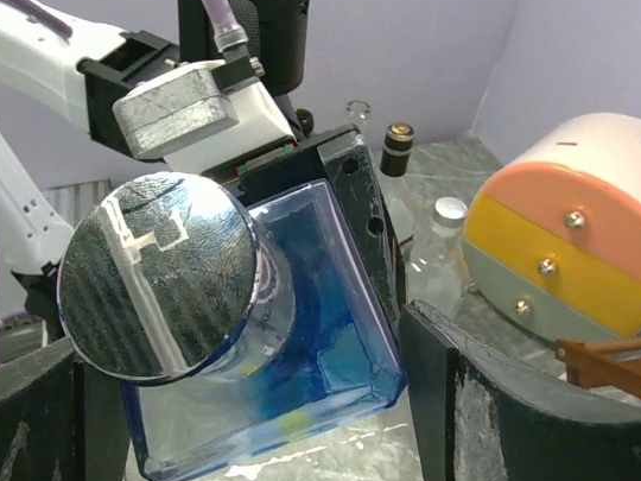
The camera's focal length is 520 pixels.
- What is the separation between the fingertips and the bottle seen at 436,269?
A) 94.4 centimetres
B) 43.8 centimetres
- B
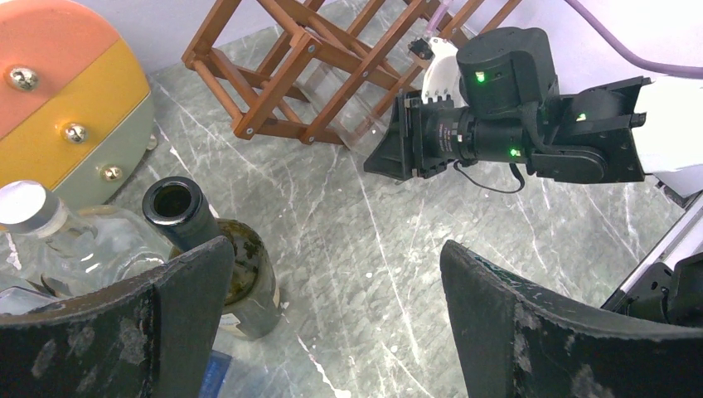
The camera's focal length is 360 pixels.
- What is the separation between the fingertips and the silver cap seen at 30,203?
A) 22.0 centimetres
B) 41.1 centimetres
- A
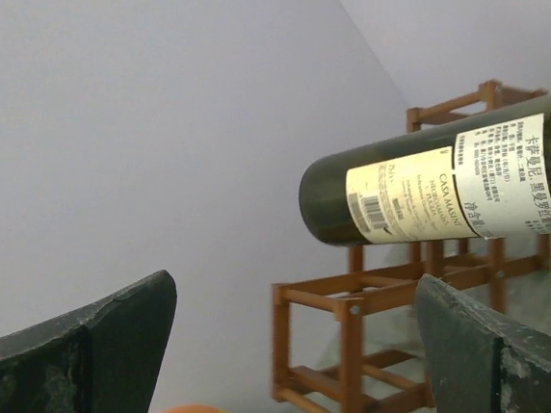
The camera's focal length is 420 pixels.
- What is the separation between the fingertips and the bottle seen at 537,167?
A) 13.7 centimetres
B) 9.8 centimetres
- A
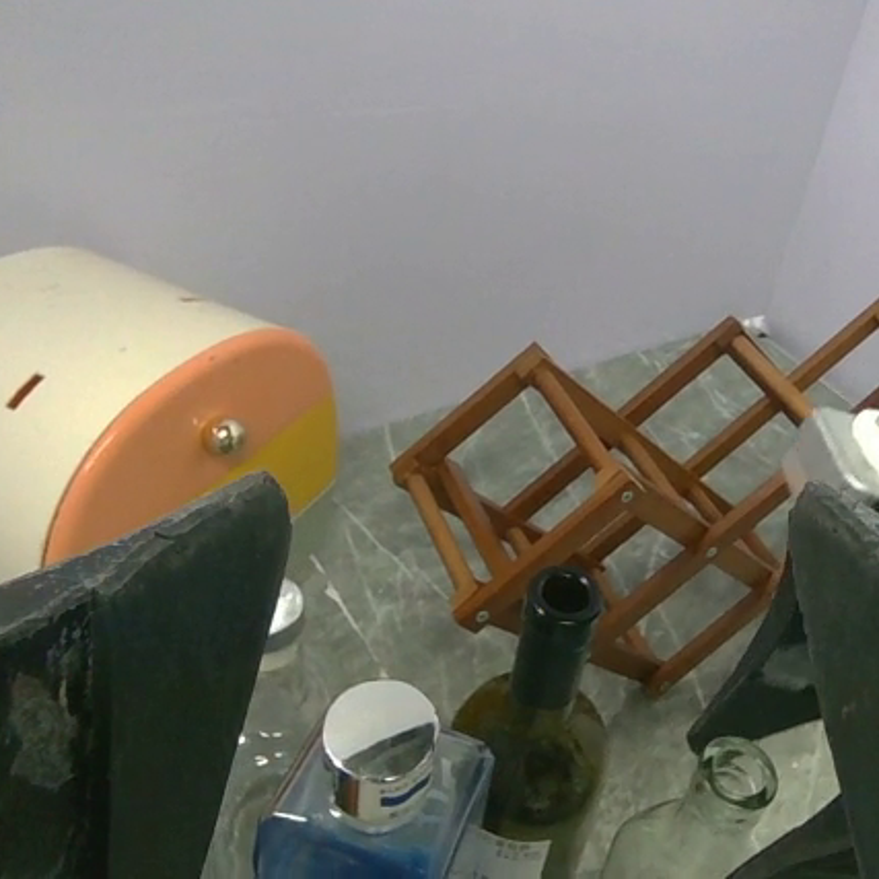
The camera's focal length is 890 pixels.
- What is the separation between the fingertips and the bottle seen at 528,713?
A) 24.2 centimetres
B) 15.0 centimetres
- A
